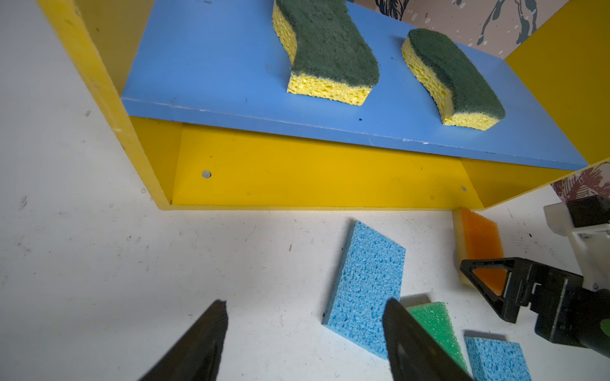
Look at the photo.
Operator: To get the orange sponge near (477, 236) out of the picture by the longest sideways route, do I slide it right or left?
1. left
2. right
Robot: 1. left
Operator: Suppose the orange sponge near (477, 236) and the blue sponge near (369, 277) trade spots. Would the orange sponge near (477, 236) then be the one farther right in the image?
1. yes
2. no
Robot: 2. no
